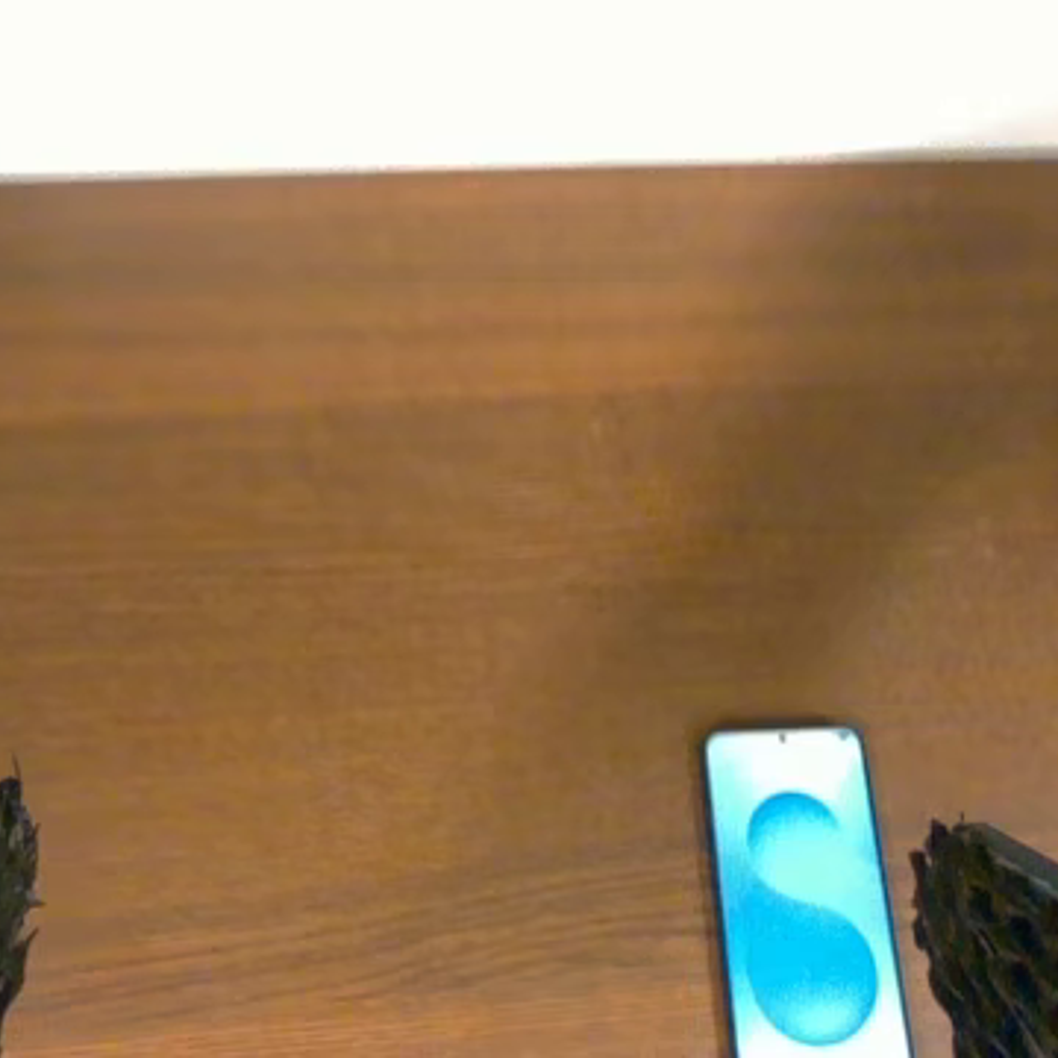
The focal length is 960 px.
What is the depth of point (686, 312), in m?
0.521
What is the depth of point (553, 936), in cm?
40.7
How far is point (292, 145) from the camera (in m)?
0.516
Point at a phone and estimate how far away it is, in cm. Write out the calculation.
Location: (803, 909)
Endpoints: (718, 904), (885, 884)
Apparent size = sqrt((885 - 718)^2 + (904 - 884)^2) = 168 px
Real size: about 7.5 cm
Depth = focal length * real size / apparent size = 960 * 7.5 / 168 = 42.9 cm
